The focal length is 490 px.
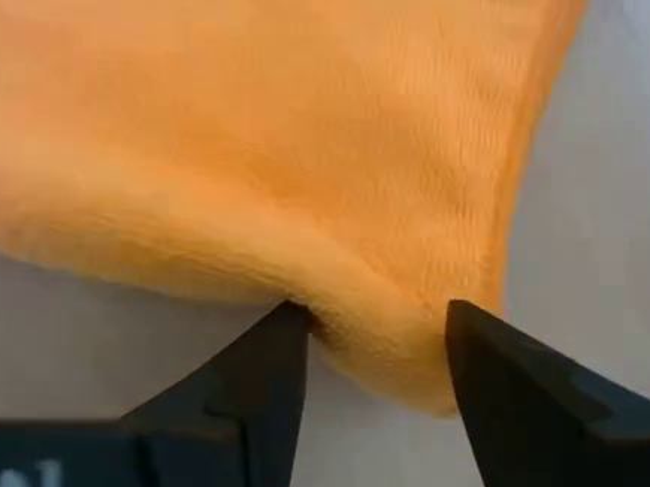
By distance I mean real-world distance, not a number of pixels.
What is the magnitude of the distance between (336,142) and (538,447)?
0.082 m

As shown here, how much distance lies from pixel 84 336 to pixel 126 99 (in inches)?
2.15

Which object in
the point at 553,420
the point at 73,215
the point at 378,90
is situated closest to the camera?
the point at 553,420

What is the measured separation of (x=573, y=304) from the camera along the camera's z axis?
0.145 meters

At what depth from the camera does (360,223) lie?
0.397 ft

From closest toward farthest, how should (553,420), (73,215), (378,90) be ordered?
(553,420) < (73,215) < (378,90)

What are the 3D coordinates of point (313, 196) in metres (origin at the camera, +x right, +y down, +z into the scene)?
(-0.003, -0.012, 0.120)

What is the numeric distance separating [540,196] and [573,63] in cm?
4.6

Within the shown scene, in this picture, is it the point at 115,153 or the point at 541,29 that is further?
the point at 541,29

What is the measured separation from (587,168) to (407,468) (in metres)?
0.106

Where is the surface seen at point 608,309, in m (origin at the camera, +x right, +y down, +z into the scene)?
(0.089, 0.021, 0.147)

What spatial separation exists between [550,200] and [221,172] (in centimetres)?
9.9

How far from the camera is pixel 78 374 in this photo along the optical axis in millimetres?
105

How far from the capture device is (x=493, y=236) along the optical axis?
0.130m

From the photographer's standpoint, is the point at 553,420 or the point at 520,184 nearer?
the point at 553,420

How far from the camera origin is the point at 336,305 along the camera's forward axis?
10.3 centimetres

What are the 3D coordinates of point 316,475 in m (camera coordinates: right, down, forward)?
(-0.002, 0.055, 0.114)

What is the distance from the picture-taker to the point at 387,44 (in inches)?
5.11

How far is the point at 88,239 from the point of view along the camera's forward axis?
101 mm

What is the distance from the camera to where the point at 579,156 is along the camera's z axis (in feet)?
0.489

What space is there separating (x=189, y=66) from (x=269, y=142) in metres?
0.027

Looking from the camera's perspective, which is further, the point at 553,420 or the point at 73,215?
the point at 73,215

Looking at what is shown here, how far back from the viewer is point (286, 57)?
12.4 cm
